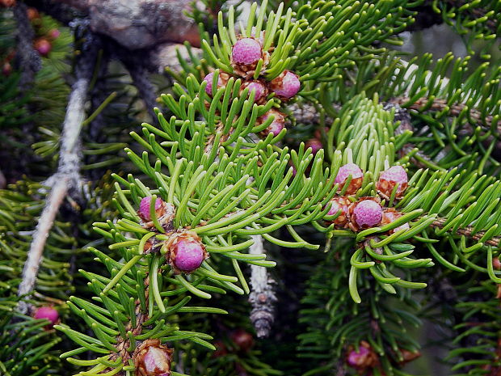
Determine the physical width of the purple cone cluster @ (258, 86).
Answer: 2.5 centimeters.
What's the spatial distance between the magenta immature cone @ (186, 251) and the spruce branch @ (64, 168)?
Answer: 10.8 centimeters.
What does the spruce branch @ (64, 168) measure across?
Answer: 0.7 centimeters.
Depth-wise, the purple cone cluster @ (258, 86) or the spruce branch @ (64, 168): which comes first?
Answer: The purple cone cluster.
